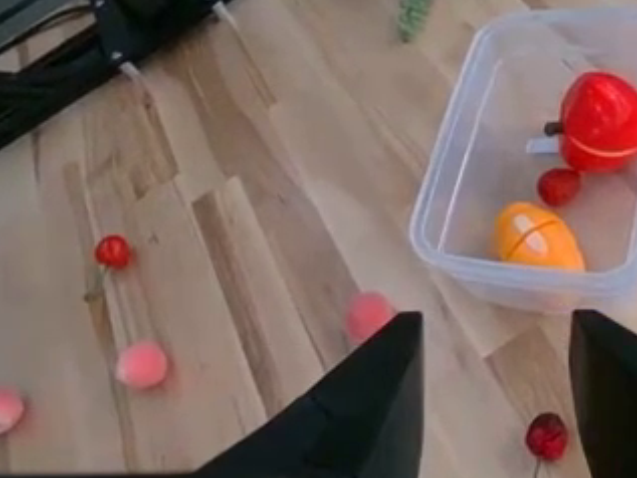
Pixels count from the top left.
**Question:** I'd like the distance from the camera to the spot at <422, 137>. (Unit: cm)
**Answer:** 47.2 cm.

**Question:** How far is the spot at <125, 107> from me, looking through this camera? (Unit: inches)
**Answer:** 25.7 in.

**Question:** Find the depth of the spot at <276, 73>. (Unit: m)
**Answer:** 0.583 m.

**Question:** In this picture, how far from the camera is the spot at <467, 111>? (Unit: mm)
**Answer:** 367 mm.

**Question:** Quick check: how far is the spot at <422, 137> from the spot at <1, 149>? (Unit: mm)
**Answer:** 450 mm.

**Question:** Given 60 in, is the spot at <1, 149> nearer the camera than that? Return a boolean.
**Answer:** True

